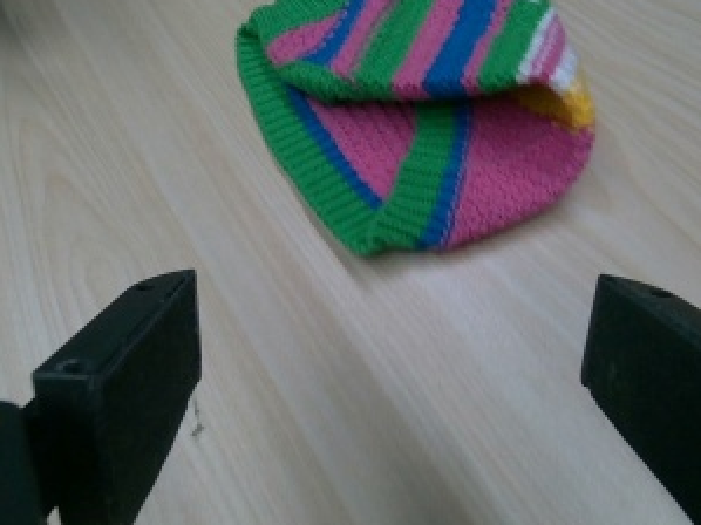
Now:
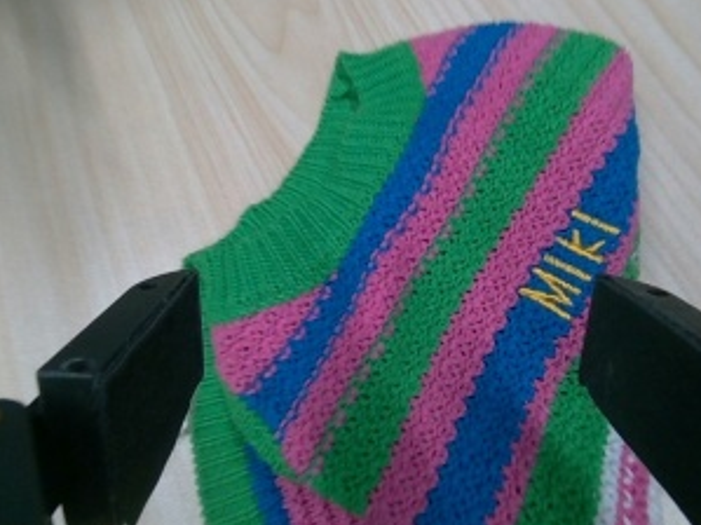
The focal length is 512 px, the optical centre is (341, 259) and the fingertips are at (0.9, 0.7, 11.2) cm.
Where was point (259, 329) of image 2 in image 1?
[301, 34]
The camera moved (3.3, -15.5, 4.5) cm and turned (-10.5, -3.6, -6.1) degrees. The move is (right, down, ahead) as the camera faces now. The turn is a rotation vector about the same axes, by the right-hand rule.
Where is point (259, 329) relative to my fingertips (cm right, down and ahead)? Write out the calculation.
Match in image 1: (301, 34)
Lens distortion: small
Without the rotation = (301, 34) rotated by (10.5, 3.6, 6.1) degrees = (363, -90)
Shift in y = -90 - 329 = -419 px
Pixels from centre = -90 - 259 = -349 px
Depth = (focal length × move down - pixels from centre × move ahead) / shift = (512 × (-15.5) - (-349) × 4.5) / (-419) = (-7936 - (-1570.5)) / (-419) = -6365.5 / (-419) = 15.2 cm
Right of the camera = (x - centre x) × depth / focal length = (259 - 341) × 15.2 / 512 = -2.4 cm
Down from the camera = (y - centre y) × depth / focal length = (329 - 259) × 15.2 / 512 = 2.1 cm
Offset = (right, down, depth) - fingertips = (-2.4, 2.1, 15.2) - (0.9, 0.7, 11.2) = (-3.3, 1.4, 4.0) cm
If I closed now, would that point be between the fingertips? no
